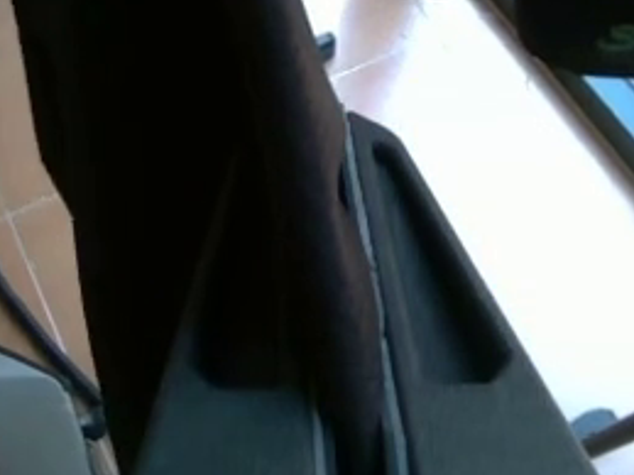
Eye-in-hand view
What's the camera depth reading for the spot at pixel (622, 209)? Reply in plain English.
It's roughly 4 ft from the lens.
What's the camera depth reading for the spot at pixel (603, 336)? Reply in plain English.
It's roughly 4 ft from the lens.
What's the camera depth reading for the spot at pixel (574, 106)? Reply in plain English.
It's roughly 5 ft from the lens.
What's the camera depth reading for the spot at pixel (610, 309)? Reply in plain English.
It's roughly 4 ft from the lens.
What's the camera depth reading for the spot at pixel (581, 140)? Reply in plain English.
It's roughly 5 ft from the lens.
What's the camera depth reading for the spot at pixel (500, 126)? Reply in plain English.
It's roughly 5 ft from the lens.
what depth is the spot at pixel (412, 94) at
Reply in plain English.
Its depth is about 5 ft.
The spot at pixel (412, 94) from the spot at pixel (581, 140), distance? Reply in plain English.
It comes to 1 ft.
